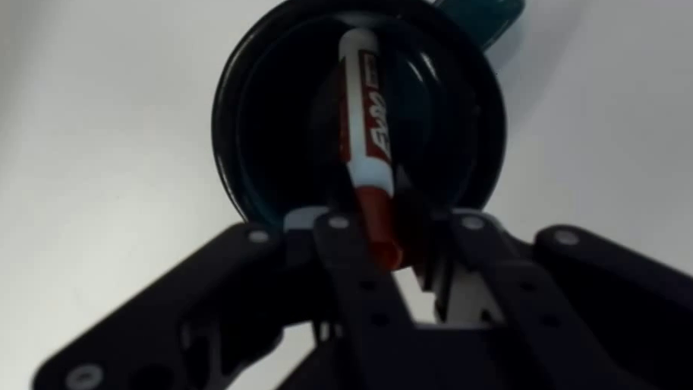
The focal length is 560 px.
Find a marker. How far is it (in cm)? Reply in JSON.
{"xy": [364, 132], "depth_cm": 17.4}
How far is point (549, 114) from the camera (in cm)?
27.6
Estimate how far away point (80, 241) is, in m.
0.316
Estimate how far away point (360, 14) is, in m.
0.188
